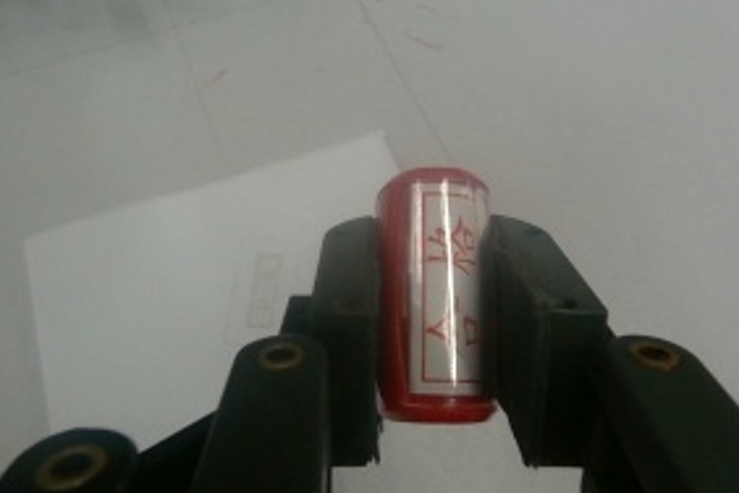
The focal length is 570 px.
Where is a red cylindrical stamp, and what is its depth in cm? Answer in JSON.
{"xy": [433, 384], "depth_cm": 8.7}
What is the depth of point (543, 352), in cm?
7.4
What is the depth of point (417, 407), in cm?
8.7
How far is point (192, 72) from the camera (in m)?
0.269
